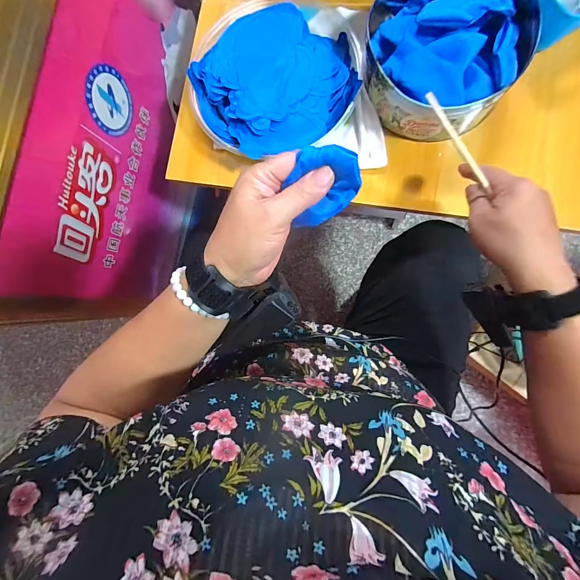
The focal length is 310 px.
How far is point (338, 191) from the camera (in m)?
0.225
